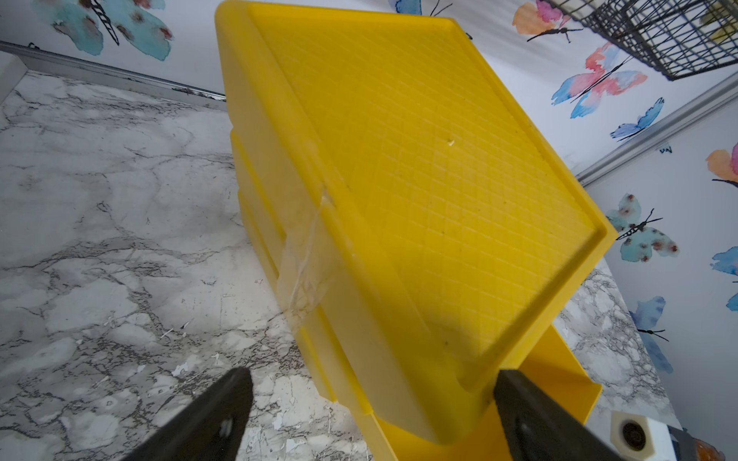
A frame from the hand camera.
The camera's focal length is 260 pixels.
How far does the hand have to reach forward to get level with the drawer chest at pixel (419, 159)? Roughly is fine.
Counting only the direction the gripper points, the drawer chest at pixel (419, 159) is ahead of the jaw tips by 0.07 meters.

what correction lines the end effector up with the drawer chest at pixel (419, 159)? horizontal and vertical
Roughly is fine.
The horizontal and vertical correction to target the drawer chest at pixel (419, 159) is 0.02 meters to the right and 0.06 meters up.

